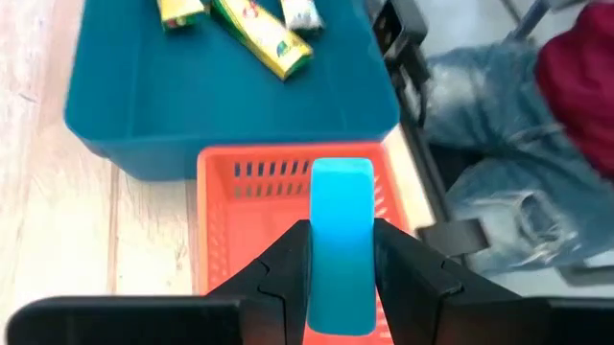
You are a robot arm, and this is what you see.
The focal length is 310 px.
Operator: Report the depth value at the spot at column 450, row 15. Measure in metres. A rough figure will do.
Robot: 1.23 metres.
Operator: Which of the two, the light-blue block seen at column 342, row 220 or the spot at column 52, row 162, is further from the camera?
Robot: The spot at column 52, row 162.
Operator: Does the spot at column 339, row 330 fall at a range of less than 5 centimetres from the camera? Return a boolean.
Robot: False
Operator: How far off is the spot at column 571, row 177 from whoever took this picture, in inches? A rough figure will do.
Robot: 17 inches.
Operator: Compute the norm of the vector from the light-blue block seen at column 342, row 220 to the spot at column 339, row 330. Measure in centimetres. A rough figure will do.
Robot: 3 centimetres.
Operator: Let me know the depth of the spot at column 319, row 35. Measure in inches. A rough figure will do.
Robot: 12 inches.
